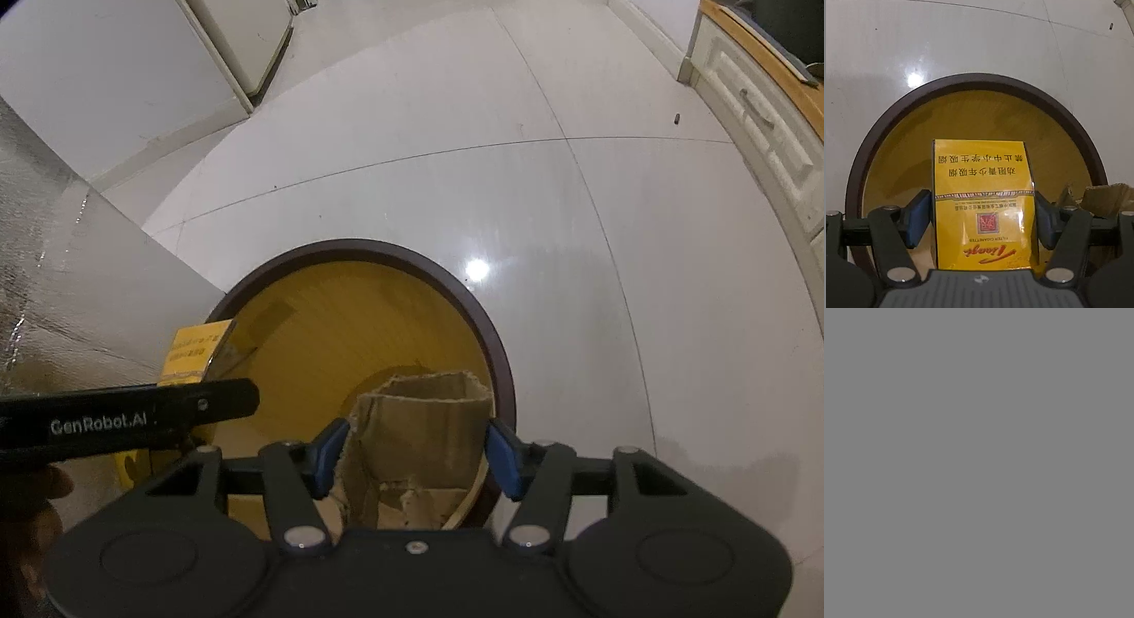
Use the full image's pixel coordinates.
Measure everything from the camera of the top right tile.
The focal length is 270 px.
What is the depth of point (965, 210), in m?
0.123
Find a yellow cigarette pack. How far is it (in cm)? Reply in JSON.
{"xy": [983, 206], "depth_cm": 12.5}
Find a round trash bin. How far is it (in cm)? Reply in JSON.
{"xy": [974, 83], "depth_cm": 24.3}
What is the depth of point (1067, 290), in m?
0.052
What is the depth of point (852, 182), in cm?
18.1
